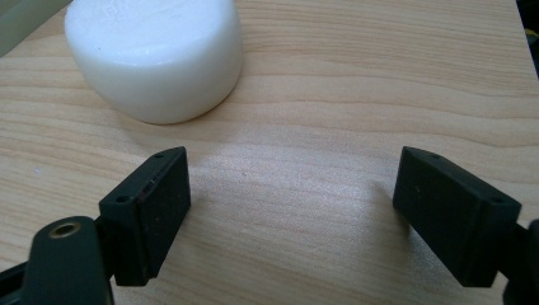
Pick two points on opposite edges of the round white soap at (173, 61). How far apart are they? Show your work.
Physical size ≈ 6.0 cm
Endpoints: (76, 61), (242, 61)
Apparent size = 242 - 76 = 166 px
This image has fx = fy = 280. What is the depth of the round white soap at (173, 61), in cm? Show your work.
Distance from the camera = focal length × physical size / apparent size = 280 × 6.0 / 166 = 10.1 cm
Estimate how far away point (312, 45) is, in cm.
14.4
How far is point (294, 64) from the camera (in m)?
0.138
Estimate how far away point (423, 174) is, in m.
0.077
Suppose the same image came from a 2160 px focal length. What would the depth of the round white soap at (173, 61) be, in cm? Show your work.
Distance from the camera = focal length × physical size / apparent size = 2160 × 6.0 / 166 = 78.1 cm
